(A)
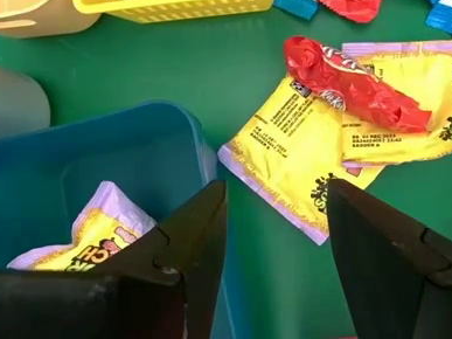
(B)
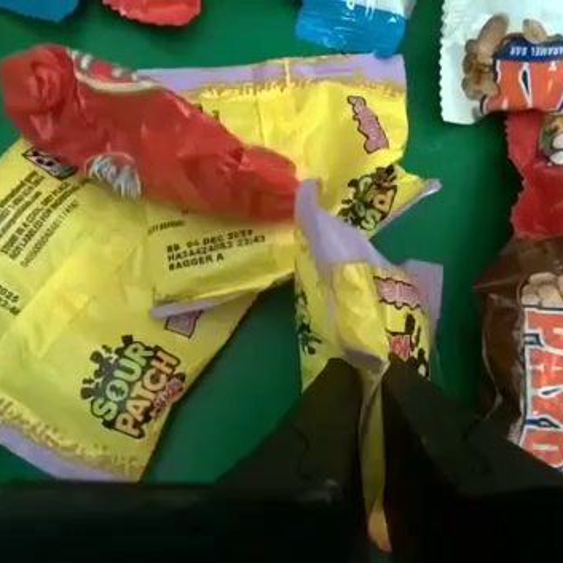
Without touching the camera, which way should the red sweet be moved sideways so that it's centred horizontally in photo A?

left

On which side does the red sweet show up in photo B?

left

